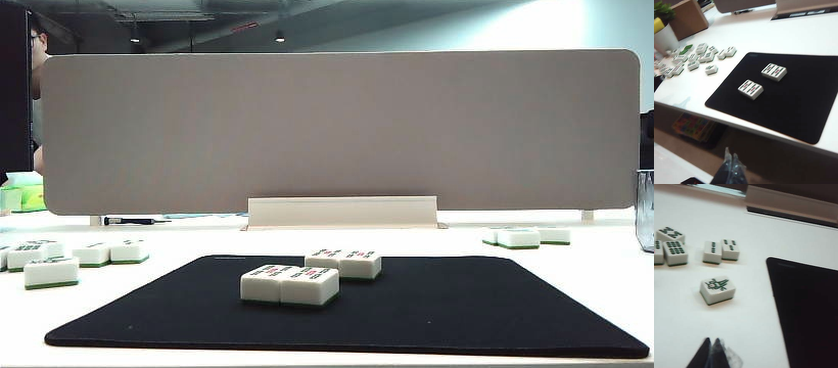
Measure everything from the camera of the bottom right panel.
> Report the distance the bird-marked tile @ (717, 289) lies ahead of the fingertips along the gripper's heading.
15.6 cm.
